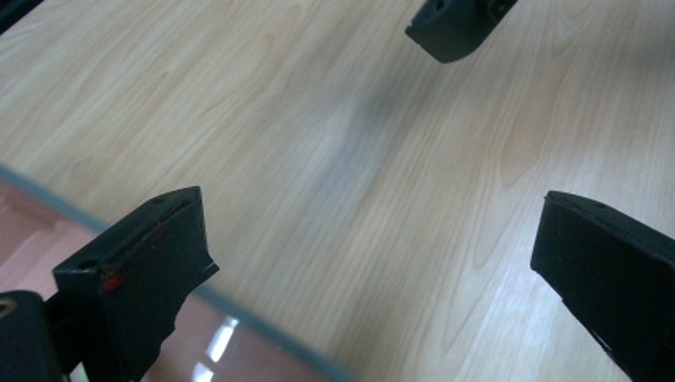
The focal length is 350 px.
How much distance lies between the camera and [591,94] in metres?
0.249

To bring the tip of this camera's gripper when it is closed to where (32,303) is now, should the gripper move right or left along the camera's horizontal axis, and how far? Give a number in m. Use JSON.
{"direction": "left", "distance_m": 0.059}

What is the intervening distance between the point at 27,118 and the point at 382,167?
11.69 inches

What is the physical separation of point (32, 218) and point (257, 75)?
0.192 m

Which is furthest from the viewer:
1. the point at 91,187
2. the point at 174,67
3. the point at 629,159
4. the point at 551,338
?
the point at 174,67

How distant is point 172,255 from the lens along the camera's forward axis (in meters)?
0.075

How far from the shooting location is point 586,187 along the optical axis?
219 millimetres

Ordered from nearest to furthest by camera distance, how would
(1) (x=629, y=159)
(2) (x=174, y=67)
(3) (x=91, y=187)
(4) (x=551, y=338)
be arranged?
1. (4) (x=551, y=338)
2. (1) (x=629, y=159)
3. (3) (x=91, y=187)
4. (2) (x=174, y=67)

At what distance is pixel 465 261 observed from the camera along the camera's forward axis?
0.673 feet

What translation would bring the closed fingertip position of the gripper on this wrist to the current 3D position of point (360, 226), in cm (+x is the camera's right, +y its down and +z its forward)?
(0.5, 1.5, 10.6)

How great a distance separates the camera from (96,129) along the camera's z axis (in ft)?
0.900

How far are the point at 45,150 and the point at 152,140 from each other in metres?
0.088

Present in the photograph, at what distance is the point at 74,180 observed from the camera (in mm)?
254

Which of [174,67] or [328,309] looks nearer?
[328,309]

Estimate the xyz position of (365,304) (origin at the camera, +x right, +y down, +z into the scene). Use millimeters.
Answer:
(16, 65, 199)

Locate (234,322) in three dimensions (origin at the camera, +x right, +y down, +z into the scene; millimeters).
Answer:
(-59, 76, 199)

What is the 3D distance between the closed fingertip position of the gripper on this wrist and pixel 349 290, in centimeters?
10.3

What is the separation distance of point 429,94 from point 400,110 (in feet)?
0.087

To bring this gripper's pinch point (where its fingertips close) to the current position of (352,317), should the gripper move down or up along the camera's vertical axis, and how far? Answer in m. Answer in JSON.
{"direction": "down", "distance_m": 0.064}

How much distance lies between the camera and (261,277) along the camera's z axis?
0.691 ft

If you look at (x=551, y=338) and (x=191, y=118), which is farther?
(x=191, y=118)

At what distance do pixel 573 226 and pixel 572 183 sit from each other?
17.5 cm

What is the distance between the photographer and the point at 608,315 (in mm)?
70

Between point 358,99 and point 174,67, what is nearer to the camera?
point 358,99

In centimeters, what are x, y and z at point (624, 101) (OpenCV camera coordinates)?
(20.5, -6.5, 24.4)

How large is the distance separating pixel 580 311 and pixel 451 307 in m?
0.125

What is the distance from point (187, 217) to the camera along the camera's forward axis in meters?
0.080
